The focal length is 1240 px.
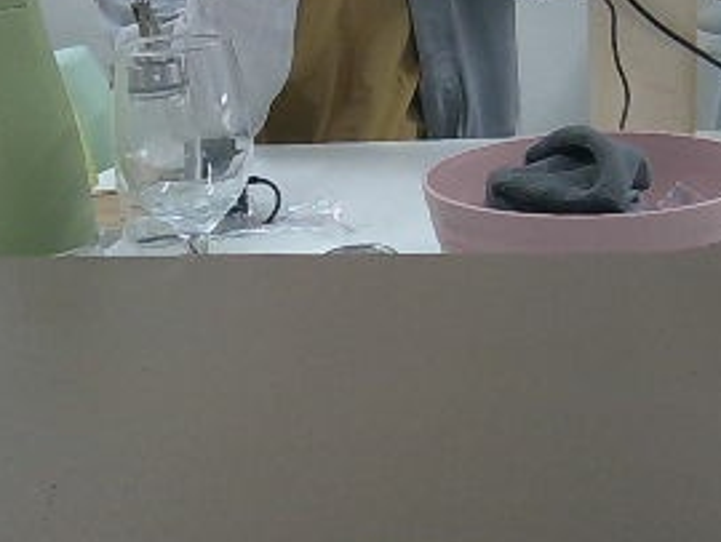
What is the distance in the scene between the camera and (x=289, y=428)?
41.6 cm

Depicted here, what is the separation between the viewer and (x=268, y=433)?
1.354 feet

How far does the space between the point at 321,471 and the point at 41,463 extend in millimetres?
95

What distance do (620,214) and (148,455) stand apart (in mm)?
322

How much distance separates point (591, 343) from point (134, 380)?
0.565 ft

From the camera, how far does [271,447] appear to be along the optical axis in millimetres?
404

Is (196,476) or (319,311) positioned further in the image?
(319,311)

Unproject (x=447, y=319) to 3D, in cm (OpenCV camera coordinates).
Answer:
(3.5, 1.9, 50.2)

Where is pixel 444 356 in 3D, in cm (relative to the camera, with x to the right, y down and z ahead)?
(3.1, 3.2, 46.6)

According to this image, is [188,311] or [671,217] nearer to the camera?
[188,311]

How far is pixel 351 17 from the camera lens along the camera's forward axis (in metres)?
1.334

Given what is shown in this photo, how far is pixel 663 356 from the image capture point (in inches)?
17.80

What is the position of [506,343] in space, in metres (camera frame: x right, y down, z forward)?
(0.055, 0.028, 0.474)

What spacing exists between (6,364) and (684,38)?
0.785m

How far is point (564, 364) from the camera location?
0.451 m

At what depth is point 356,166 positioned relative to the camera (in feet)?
3.888

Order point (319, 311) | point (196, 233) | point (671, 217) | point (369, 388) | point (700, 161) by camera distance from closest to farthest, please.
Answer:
1. point (369, 388)
2. point (319, 311)
3. point (671, 217)
4. point (196, 233)
5. point (700, 161)

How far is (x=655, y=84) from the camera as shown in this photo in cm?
111.9

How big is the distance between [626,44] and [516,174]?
443 mm

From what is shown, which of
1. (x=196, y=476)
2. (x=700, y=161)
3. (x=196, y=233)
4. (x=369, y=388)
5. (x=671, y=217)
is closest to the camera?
(x=196, y=476)

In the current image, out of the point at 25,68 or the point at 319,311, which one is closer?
the point at 319,311

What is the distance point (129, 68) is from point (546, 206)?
9.37 inches

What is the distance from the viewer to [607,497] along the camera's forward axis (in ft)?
1.176
